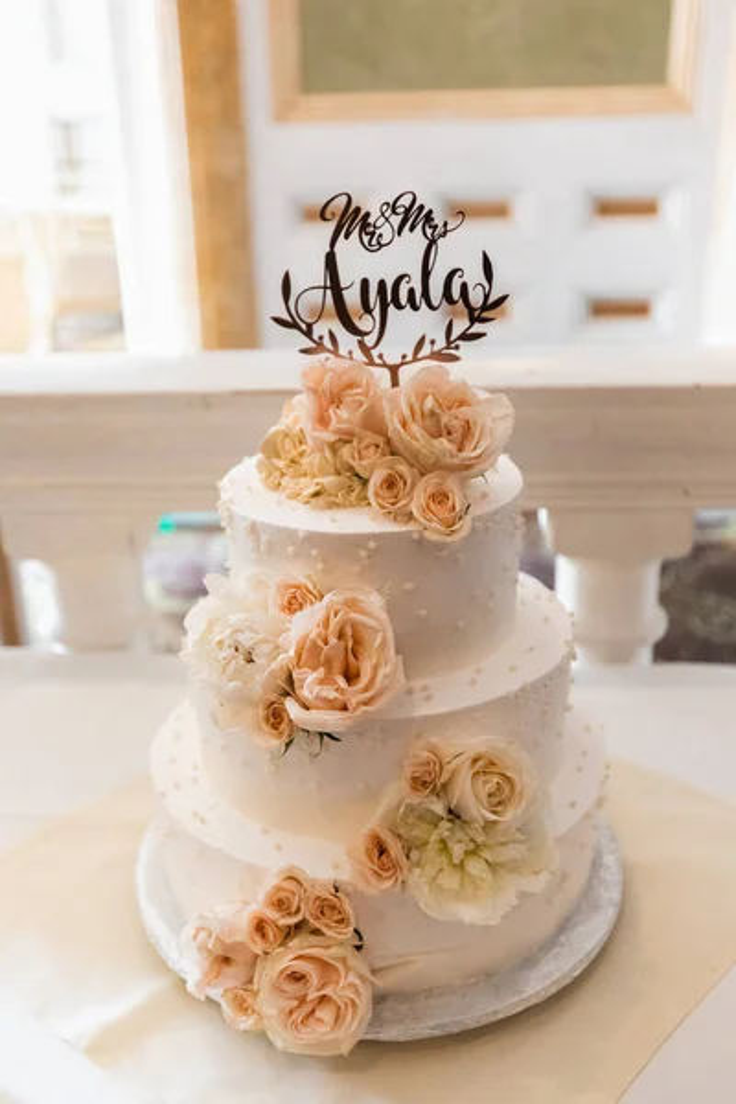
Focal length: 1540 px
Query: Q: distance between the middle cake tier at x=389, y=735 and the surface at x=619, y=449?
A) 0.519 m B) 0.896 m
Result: A)
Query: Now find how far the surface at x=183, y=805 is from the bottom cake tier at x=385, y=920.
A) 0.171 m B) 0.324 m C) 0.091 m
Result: A)
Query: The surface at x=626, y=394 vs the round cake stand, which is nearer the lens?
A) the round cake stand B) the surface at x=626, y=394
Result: A)
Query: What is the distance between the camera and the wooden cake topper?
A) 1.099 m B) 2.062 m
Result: A)
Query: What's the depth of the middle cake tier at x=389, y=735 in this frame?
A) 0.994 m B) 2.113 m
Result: A)
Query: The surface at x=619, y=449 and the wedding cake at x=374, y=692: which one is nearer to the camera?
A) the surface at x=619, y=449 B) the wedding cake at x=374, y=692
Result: B)
